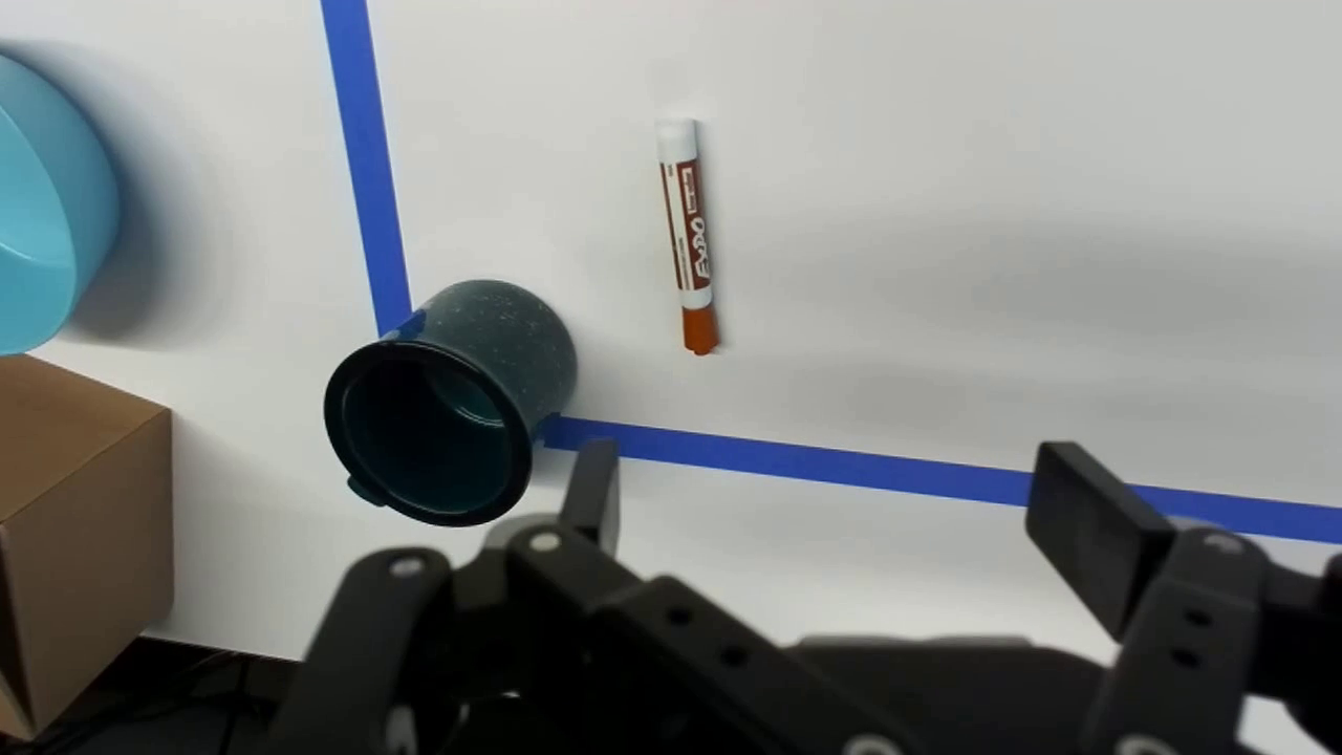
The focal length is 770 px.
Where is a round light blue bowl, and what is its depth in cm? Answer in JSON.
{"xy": [89, 199], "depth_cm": 39.7}
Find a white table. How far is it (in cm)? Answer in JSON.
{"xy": [944, 211], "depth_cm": 36.0}
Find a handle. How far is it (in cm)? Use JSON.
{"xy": [366, 490], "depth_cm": 38.7}
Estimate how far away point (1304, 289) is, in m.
0.350
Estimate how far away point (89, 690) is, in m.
0.787
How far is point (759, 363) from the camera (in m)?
0.419
